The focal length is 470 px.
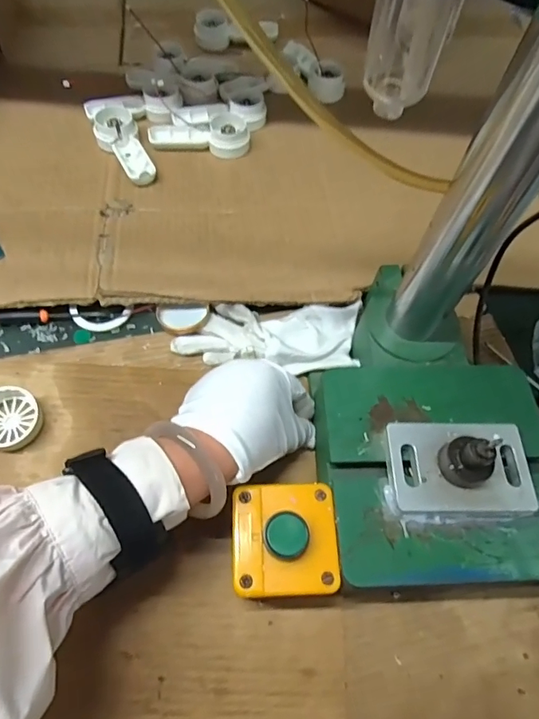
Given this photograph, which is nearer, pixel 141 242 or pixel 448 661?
pixel 448 661

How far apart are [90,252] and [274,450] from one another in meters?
0.278

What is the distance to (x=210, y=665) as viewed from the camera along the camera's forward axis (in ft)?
1.049

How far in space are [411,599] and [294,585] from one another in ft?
0.351

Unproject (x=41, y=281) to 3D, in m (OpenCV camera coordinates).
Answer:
(-0.213, -0.072, 0.438)

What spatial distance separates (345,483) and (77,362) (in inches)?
10.01

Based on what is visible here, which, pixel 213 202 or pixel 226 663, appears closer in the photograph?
pixel 226 663

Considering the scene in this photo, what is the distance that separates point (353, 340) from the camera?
0.429 m

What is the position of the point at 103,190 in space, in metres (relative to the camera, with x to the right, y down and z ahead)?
(-0.177, -0.180, 0.499)

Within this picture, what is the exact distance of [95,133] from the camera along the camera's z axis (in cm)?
52.3

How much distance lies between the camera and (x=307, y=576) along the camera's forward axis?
0.296m

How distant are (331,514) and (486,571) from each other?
0.104m

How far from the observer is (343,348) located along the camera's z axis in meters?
0.424

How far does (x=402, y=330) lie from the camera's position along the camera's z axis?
37.8 centimetres

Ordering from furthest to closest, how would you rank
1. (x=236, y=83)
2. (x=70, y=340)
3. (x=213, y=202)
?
(x=236, y=83) → (x=213, y=202) → (x=70, y=340)

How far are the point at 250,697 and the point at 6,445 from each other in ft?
0.837

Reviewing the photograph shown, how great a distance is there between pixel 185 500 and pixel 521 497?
0.724 feet

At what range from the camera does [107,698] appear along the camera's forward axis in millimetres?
306

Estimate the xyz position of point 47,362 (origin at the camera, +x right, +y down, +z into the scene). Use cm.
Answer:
(-19.6, 0.2, 41.4)

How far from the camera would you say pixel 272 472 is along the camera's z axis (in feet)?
1.229

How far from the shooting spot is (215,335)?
0.429m

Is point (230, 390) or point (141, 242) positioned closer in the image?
point (230, 390)

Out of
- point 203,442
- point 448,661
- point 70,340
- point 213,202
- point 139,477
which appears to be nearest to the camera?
point 139,477
